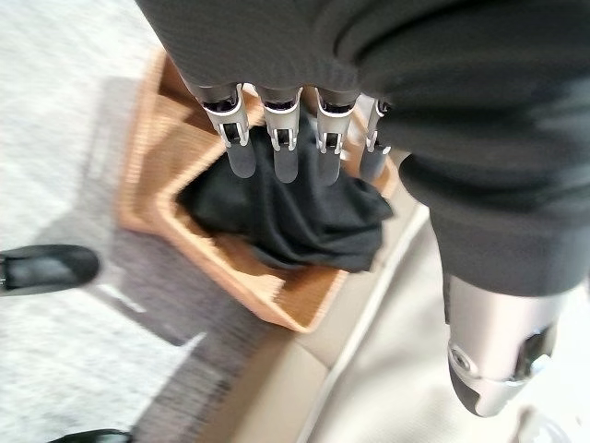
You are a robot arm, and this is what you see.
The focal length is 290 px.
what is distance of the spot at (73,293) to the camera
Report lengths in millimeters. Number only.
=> 468
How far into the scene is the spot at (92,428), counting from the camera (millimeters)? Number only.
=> 480
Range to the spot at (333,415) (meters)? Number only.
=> 0.425
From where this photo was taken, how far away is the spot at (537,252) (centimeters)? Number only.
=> 6.2
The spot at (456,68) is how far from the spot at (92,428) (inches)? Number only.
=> 26.3
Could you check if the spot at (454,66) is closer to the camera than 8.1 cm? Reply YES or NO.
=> YES
